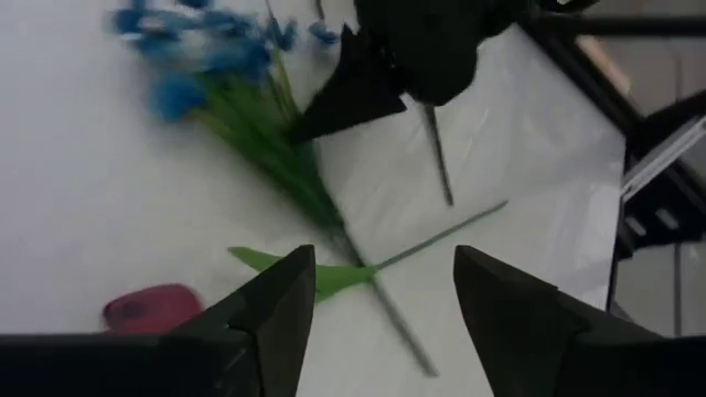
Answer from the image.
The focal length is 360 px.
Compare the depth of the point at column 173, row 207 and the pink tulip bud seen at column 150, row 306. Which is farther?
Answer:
the point at column 173, row 207
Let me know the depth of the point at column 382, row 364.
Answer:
24 centimeters
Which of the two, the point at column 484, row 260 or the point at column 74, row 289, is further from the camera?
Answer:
the point at column 74, row 289
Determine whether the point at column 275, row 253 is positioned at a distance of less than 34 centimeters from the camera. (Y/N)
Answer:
Y
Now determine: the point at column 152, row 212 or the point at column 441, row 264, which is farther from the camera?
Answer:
the point at column 441, row 264
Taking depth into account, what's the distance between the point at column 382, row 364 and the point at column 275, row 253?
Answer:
10 centimeters
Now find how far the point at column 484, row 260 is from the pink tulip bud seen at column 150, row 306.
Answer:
17 centimeters
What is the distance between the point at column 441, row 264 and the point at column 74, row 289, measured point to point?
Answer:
24 centimeters
